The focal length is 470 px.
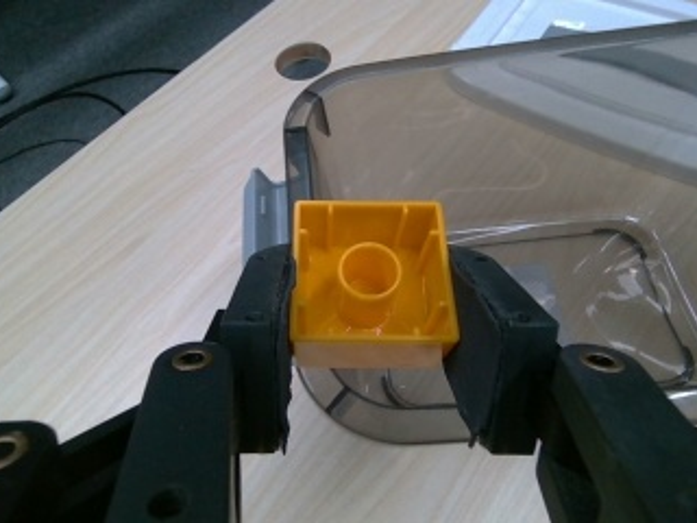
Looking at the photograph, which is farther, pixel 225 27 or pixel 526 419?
pixel 225 27

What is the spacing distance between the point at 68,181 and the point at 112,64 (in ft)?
4.114

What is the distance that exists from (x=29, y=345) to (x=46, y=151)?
3.848 ft

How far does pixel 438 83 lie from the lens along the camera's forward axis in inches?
8.85

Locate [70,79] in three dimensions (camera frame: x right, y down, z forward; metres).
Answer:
(-0.830, -0.544, 1.366)

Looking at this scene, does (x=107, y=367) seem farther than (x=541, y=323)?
Yes

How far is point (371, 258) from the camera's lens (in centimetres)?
10.5

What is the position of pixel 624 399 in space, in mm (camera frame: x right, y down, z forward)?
(36, 18, 63)

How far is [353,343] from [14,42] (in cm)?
190.1

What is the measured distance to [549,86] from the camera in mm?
232

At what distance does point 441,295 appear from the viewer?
0.320ft

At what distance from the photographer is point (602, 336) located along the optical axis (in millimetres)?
280

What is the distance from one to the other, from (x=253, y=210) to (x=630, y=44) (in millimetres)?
184

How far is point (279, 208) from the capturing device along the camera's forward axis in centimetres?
21.7

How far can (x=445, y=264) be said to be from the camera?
0.322 ft

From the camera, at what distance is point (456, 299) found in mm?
93

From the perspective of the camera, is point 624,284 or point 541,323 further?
point 624,284

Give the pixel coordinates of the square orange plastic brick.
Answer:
[373, 282]
